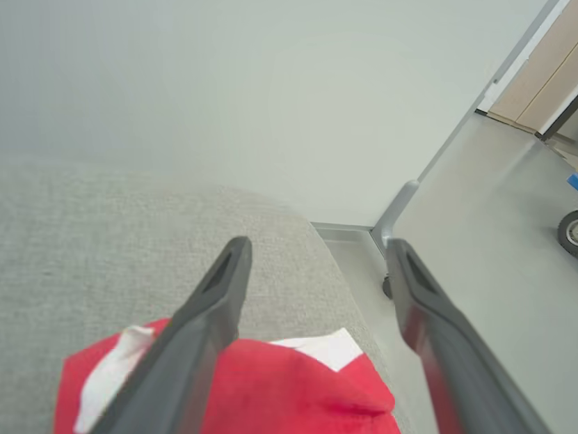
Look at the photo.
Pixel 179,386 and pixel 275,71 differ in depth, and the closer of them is pixel 179,386.
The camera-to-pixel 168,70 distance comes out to 47 cm.
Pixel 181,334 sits 7 cm from the camera.
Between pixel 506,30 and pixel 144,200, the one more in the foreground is pixel 144,200.
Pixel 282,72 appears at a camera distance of 52 cm.
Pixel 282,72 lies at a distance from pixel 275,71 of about 1 cm.
